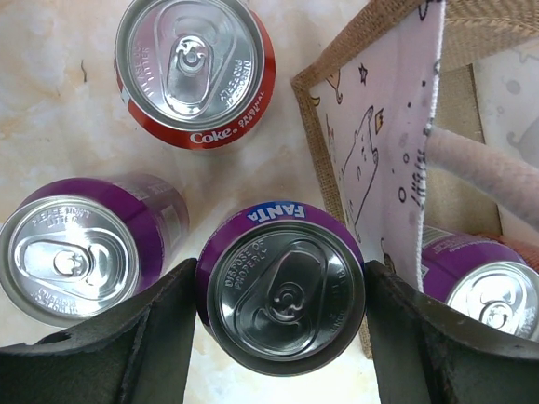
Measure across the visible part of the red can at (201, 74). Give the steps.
True size ≈ 6.0 cm
Edge pixels: (116, 74), (275, 74)
Size in the image = 275 - 116 = 159 px
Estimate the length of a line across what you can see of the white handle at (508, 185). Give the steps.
True size ≈ 1.0 cm
Edge pixels: (497, 202), (524, 163)
Size in the image = √((524 - 497)² + (202 - 163)²) = 47 px
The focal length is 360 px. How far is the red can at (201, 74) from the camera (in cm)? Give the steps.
Depth = focal length × true size / size in the image = 360 × 6.0 / 159 = 13.6 cm
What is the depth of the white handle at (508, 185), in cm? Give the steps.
Depth = focal length × true size / size in the image = 360 × 1.0 / 47 = 7.7 cm
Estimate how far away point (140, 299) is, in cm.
10.2
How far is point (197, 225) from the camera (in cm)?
25.8
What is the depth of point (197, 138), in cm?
14.5
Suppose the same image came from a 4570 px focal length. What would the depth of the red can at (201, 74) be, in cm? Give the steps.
Depth = focal length × true size / size in the image = 4570 × 6.0 / 159 = 172.5 cm
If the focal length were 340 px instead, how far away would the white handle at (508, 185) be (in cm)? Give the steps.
Depth = focal length × true size / size in the image = 340 × 1.0 / 47 = 7.2 cm
